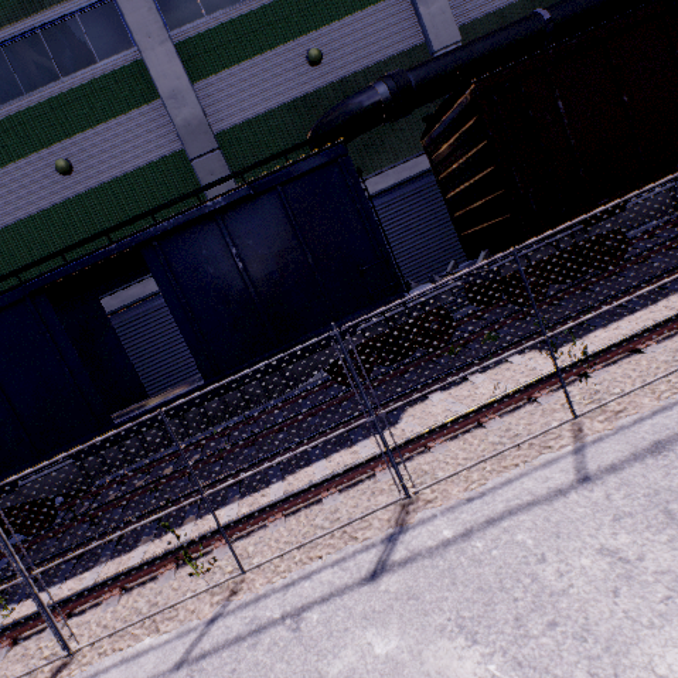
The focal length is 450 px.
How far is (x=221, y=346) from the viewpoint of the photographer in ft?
29.8

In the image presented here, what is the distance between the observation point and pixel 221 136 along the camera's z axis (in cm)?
1378

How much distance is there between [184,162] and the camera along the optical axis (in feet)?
44.7

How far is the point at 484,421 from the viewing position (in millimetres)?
5950

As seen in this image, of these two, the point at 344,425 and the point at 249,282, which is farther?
the point at 249,282

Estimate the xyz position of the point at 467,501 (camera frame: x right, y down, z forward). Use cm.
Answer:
(131, 169, 468)

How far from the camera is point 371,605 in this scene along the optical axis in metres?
3.79

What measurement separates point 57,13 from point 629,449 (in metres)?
17.1

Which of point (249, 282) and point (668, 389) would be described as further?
point (249, 282)

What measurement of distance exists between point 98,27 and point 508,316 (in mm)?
13923

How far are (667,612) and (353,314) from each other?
23.3 feet

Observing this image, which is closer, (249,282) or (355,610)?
(355,610)

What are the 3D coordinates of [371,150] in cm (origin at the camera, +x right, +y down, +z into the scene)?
(94, -576, 1455)

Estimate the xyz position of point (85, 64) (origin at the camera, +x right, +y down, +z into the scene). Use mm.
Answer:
(-7390, -7923, 13172)

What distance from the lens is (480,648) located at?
3102mm

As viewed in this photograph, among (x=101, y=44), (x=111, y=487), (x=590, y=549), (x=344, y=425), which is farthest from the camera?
(x=101, y=44)

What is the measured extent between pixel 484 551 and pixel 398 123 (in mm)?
13638

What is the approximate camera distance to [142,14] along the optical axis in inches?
514

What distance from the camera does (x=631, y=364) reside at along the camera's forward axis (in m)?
6.04

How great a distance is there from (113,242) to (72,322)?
12.9 ft

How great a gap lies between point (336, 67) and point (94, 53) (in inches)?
278

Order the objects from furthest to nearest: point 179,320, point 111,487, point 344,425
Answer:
1. point 111,487
2. point 179,320
3. point 344,425

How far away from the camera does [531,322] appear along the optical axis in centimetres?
1012
